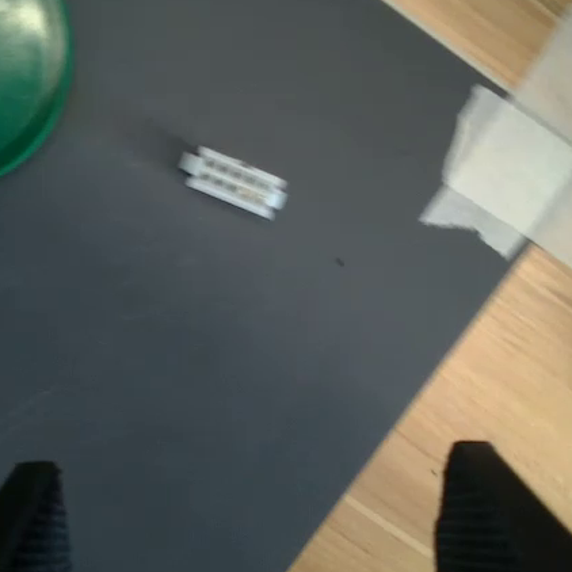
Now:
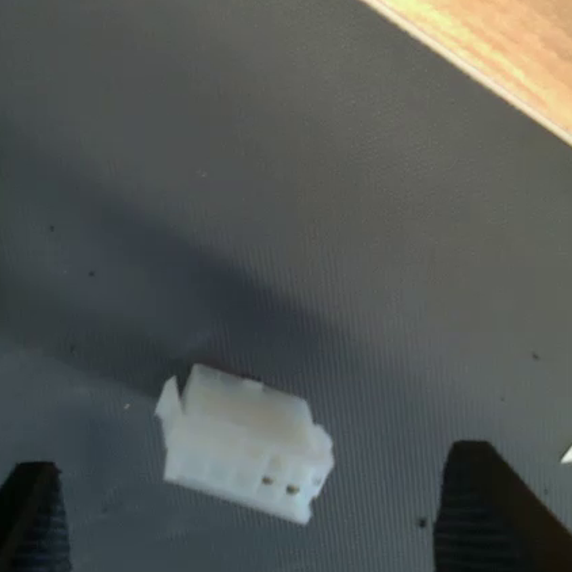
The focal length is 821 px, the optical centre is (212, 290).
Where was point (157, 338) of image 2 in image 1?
[181, 131]
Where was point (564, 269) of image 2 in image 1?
[416, 99]
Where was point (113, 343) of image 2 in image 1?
[155, 133]
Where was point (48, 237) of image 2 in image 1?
[120, 66]
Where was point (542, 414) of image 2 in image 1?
[406, 189]
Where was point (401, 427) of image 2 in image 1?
[324, 195]
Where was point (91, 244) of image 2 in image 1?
[145, 71]
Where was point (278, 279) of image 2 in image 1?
[252, 98]
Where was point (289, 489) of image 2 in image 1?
[256, 198]
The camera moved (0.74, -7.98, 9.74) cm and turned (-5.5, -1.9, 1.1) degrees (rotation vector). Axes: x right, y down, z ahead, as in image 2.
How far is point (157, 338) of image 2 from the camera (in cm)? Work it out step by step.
Match in image 1: (181, 131)
Lens distortion: small
Without the rotation = (181, 131) rotated by (5.5, 1.9, -1.1) degrees = (204, 48)
Shift in y = 48 − 338 = -290 px
Pixels from centre = 48 − 290 = -242 px
Depth = (focal length × move down − pixels from centre × move ahead) / shift = (821 × (-7.98) − (-242) × 9.74) / (-290) = (-6551.58 − (-2357.08)) / (-290) = -4194.5 / (-290) = 14.5 cm
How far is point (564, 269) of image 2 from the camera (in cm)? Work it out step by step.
Match in image 1: (416, 99)
Lens distortion: small
Without the rotation = (416, 99) rotated by (5.5, 1.9, -1.1) degrees = (447, 7)
Shift in y = 7 − 269 = -262 px
Pixels from centre = 7 − 290 = -283 px
Depth = (focal length × move down − pixels from centre × move ahead) / shift = (821 × (-7.98) − (-283) × 9.74) / (-262) = (-6551.58 − (-2756.42)) / (-262) = -3795.16 / (-262) = 14.5 cm
